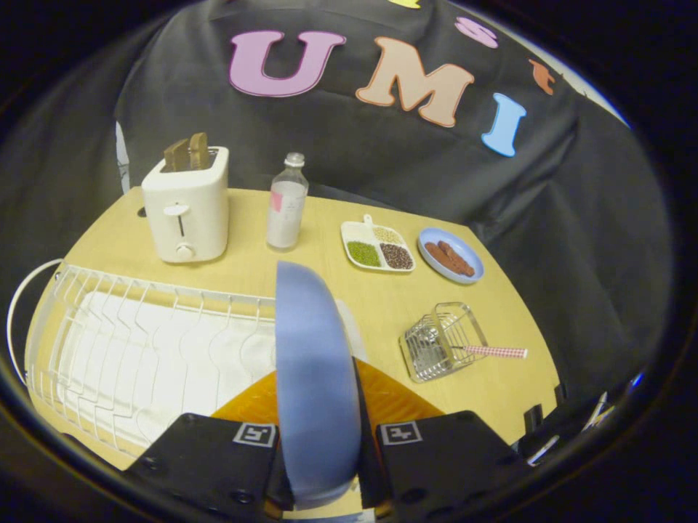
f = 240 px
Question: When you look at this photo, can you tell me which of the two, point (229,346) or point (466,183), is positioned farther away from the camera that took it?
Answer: point (466,183)

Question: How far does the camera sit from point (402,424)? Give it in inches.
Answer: 2.5

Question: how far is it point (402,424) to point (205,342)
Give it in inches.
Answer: 10.8

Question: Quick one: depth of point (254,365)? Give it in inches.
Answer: 9.5

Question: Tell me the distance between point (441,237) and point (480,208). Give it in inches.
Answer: 15.5

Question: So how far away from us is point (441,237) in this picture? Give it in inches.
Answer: 25.5

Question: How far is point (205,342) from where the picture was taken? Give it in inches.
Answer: 9.6

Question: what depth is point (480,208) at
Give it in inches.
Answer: 33.8

